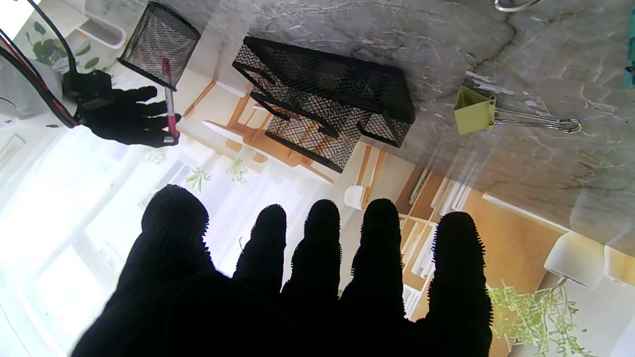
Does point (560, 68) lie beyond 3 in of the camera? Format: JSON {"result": true}
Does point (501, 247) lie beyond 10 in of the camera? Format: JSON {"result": true}
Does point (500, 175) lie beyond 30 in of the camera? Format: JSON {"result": false}
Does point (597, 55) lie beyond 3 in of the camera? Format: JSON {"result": true}
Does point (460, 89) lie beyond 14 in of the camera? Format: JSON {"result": false}
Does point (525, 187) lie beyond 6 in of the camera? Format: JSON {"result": true}
